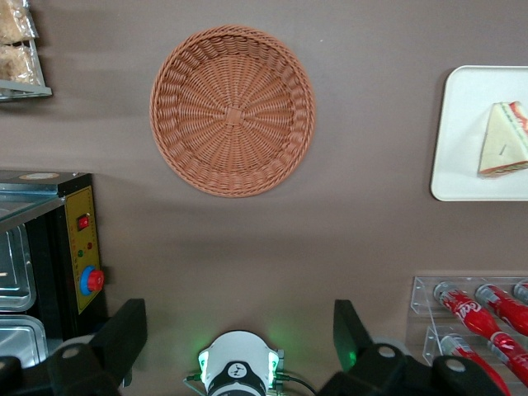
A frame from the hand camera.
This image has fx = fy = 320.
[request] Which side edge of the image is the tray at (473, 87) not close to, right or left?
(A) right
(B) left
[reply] (B) left
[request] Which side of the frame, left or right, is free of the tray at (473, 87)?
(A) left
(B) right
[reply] (A) left
